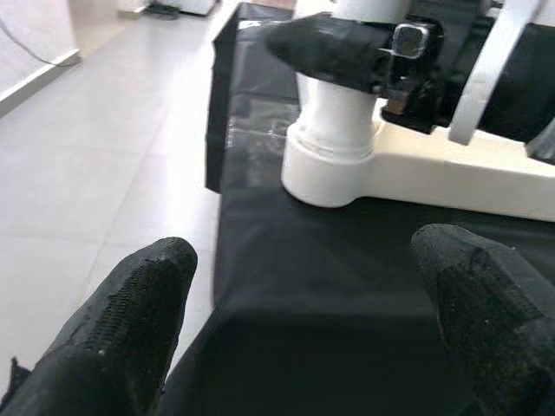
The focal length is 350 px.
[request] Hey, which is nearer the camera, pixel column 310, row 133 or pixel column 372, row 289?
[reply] pixel column 372, row 289
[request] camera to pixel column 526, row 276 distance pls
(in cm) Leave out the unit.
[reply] 6.6
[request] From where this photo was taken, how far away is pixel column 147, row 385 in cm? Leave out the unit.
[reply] 6.7
